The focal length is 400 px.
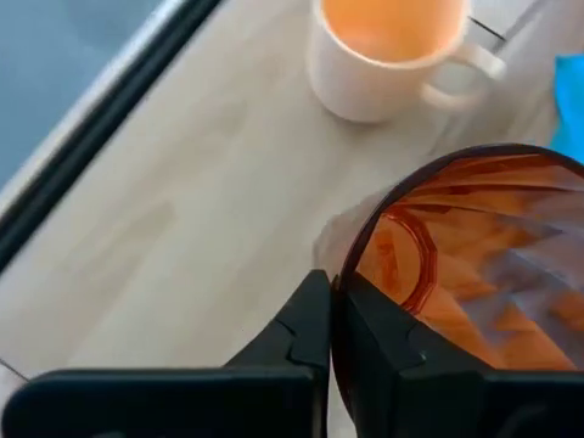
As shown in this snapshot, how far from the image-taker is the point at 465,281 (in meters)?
0.136

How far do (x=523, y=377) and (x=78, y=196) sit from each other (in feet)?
0.997

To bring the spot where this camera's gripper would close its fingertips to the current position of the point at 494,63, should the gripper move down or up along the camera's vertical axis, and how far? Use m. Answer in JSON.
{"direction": "up", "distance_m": 0.108}

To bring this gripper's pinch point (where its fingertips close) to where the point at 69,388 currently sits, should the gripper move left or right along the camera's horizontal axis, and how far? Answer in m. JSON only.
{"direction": "left", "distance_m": 0.033}

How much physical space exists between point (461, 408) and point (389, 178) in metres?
0.258

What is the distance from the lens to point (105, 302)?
0.268m

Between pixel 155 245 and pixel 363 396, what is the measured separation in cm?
22.6

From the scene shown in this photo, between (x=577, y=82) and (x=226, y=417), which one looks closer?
(x=226, y=417)

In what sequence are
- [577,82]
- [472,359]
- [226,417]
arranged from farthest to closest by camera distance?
[577,82] → [472,359] → [226,417]

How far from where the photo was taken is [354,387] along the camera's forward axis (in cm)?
8.4

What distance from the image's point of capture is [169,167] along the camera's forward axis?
0.941 feet

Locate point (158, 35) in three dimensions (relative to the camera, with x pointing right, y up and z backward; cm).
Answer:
(-10.7, 14.8, -32.1)

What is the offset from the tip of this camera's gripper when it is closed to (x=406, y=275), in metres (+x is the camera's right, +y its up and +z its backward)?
(0.027, 0.000, -0.030)

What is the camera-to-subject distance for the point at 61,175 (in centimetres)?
30.7

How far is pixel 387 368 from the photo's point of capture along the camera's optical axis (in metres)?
0.064

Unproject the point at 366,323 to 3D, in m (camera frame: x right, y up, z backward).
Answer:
(0.014, -0.020, -0.074)

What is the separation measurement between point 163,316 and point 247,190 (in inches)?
4.07

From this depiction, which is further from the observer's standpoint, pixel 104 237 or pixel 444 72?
pixel 444 72

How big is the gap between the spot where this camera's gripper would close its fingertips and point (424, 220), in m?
0.046

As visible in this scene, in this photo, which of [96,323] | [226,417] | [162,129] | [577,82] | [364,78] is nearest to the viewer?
[226,417]

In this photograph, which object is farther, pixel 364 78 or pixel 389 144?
pixel 389 144

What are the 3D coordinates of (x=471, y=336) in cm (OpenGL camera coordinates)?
(6.0, -3.9, -12.9)

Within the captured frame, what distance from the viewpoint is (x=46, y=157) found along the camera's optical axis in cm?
30.6

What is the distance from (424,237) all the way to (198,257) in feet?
0.577

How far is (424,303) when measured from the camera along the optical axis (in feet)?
0.449

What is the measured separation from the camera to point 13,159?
1.031 meters

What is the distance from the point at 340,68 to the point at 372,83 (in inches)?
0.84
